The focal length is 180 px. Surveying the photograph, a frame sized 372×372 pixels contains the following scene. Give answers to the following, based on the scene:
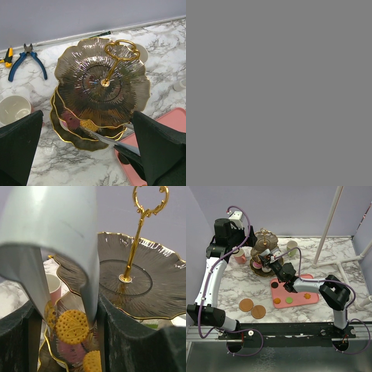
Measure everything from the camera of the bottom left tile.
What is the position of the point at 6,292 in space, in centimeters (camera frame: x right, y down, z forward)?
(-26.4, 4.1, 51.7)

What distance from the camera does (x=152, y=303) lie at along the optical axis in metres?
0.18

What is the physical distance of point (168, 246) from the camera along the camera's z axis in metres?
0.48

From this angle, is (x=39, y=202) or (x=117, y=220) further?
(x=117, y=220)

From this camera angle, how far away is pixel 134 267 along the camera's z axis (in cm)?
24.3

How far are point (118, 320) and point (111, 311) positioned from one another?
15 mm

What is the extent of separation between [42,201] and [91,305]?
0.07 meters

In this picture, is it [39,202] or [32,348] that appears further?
[32,348]

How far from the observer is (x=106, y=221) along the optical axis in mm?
553

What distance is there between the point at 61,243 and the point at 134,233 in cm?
47.8

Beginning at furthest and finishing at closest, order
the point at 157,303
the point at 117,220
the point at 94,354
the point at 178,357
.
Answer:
the point at 117,220 > the point at 94,354 > the point at 157,303 > the point at 178,357

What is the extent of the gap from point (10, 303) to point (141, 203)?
0.45 metres

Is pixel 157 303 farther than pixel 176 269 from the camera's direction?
No

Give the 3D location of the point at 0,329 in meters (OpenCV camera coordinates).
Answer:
(-0.041, 0.022, 0.075)

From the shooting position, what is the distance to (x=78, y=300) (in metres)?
0.32

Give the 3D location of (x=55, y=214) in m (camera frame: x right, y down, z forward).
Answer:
(-0.017, -0.029, 0.077)

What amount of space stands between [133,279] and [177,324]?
34.1 cm

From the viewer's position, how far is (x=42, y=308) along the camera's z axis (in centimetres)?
11.8

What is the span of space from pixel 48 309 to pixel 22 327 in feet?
0.14

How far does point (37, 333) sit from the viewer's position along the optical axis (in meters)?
0.12

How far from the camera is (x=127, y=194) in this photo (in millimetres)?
484

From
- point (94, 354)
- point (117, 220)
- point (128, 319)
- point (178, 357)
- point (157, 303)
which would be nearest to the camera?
point (178, 357)

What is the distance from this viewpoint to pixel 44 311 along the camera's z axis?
0.403ft
